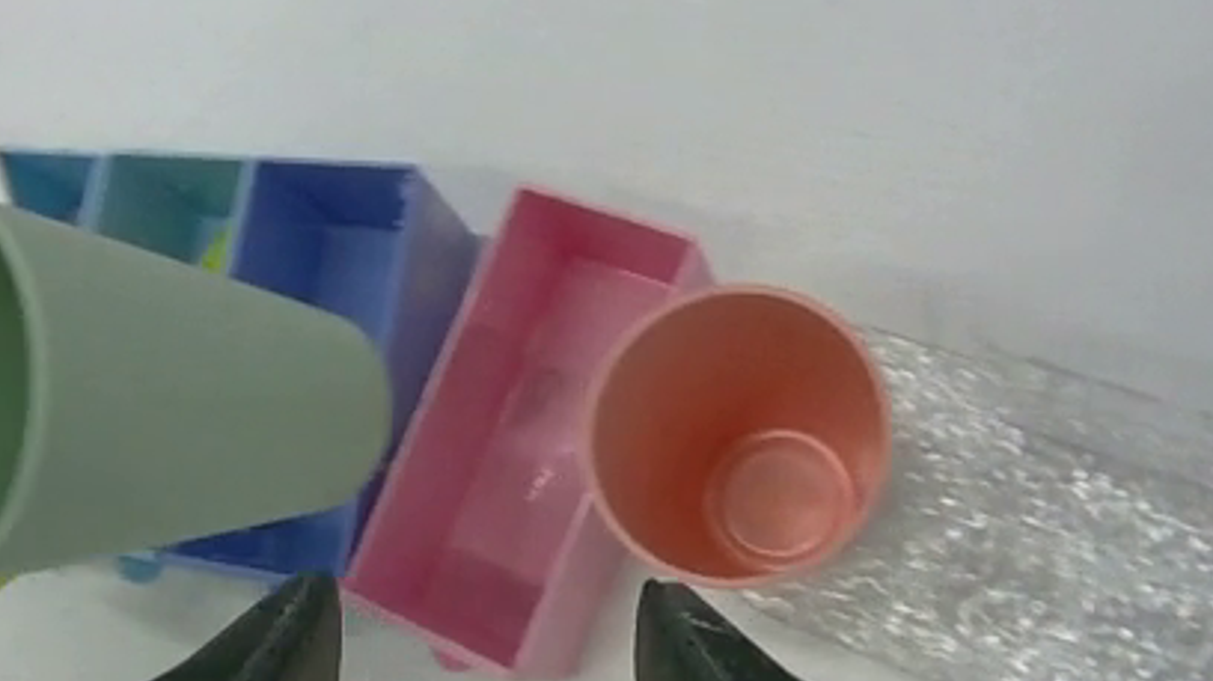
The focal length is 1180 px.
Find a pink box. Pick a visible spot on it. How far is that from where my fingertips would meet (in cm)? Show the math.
Where the fingertips would meet: at (481, 601), depth ≈ 14.9 cm
Pink box: at (489, 554), depth ≈ 48.1 cm
Ahead = object depth - fingertip depth = 48.1 - 14.9 = 33.2 cm
Right of the fingertips ≈ -0.4 cm
Down from the fingertips ≈ 2.2 cm
Straight-line distance = √(ahead² + right² + down²) = √(33.2² + (-0.4)² + 2.2²) = 33.3 cm
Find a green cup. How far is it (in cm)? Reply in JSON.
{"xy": [99, 397], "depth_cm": 24.2}
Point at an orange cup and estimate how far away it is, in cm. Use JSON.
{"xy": [738, 411], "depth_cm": 42.7}
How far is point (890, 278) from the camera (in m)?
0.453
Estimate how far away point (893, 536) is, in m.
0.433
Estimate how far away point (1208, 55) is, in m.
0.429
